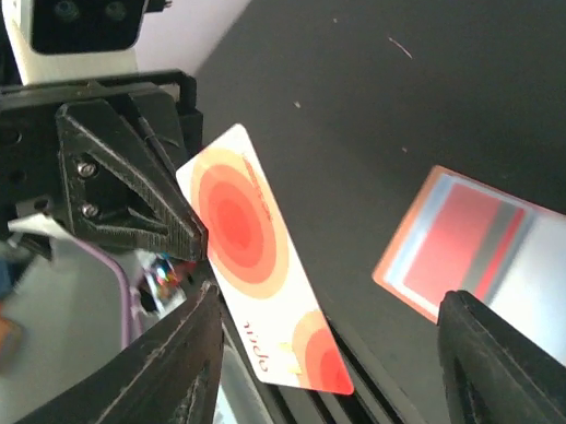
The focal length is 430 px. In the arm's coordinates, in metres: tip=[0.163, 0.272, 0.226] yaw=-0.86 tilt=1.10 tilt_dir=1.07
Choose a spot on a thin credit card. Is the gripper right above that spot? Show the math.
Thin credit card: pixel (280, 320)
Spot straight below the gripper: (542, 375)
Error right in the picture ≈ -0.038 m
Error up in the picture ≈ 0.006 m
Picture right, in the arm's axes = (cos(yaw), sin(yaw)) = (cos(-0.86), sin(-0.86)) = (0.652, -0.758)
Picture up, in the arm's axes = (-sin(yaw), cos(yaw)) = (0.758, 0.652)
Move = error right · picture right + error up · picture up = -0.038 · (0.652, -0.758) + 0.006 · (0.758, 0.652) = (-0.020, 0.033) m
Goal = tip + move = (0.163, 0.272) + (-0.020, 0.033) = (0.143, 0.305) m
Length of the move = √((-0.020)² + 0.033²) = 0.039 m
Lined up (within 0.02 m)? 0.039 ≥ 0.02, so no
